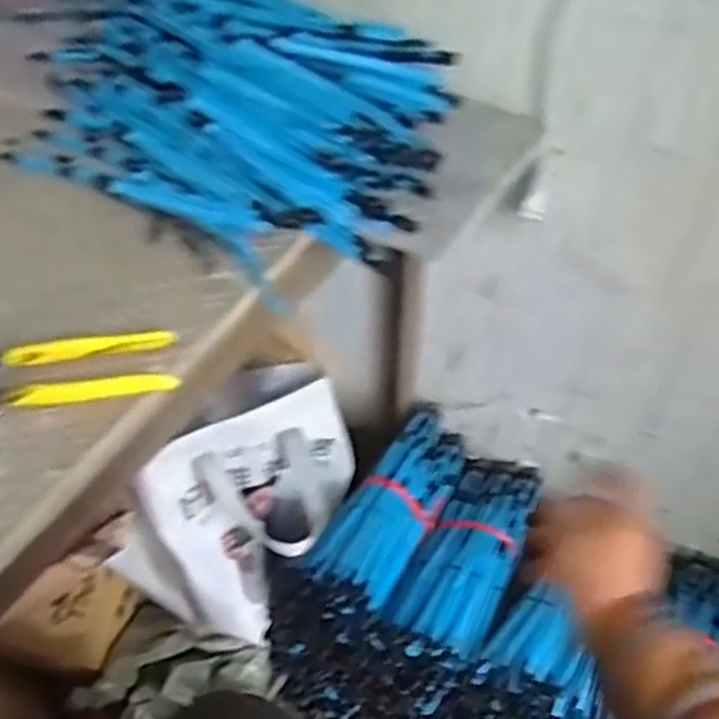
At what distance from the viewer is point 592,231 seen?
0.74 metres

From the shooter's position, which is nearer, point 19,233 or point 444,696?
point 19,233

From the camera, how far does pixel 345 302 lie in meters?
1.01

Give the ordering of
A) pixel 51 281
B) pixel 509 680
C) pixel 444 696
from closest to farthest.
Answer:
pixel 51 281
pixel 509 680
pixel 444 696

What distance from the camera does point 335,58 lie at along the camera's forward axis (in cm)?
69.6

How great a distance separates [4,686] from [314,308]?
581 millimetres

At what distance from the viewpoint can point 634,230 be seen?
724 millimetres

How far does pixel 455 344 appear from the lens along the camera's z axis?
0.93 m

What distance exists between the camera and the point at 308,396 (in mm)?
857

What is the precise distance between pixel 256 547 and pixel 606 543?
1.786 feet

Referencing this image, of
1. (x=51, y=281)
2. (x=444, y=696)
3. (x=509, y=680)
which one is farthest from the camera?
(x=444, y=696)

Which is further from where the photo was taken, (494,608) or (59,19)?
(59,19)

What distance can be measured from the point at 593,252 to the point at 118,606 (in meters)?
0.72

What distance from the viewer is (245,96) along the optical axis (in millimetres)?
671

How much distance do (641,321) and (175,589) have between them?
61.2cm

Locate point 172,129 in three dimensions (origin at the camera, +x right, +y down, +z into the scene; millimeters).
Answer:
(-147, -168, 669)

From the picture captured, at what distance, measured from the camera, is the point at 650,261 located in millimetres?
731

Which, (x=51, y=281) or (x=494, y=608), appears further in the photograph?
(x=494, y=608)

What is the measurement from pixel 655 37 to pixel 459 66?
0.16 meters

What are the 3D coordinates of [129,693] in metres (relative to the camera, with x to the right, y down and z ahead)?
(-0.326, 0.471, 1.000)

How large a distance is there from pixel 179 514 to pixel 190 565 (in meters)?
0.09

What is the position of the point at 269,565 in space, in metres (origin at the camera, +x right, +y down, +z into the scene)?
(-0.111, 0.258, 0.914)

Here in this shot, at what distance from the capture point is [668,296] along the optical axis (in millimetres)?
739
